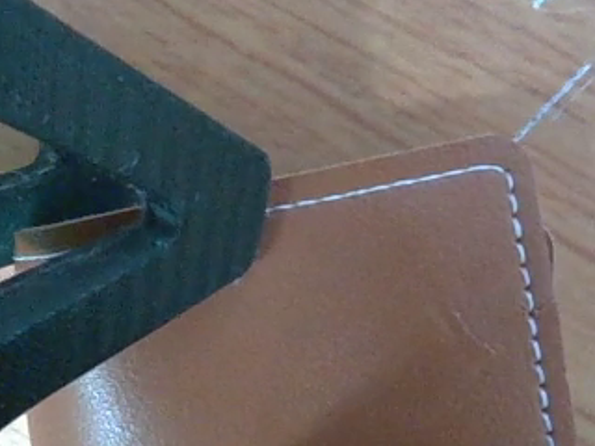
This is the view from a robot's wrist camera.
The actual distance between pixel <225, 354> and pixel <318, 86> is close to 1.6 inches.
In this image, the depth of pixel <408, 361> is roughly 3.6 inches.
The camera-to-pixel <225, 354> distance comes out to 3.8 inches.
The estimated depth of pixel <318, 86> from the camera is 4.1 inches.
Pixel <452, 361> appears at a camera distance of 3.5 inches.
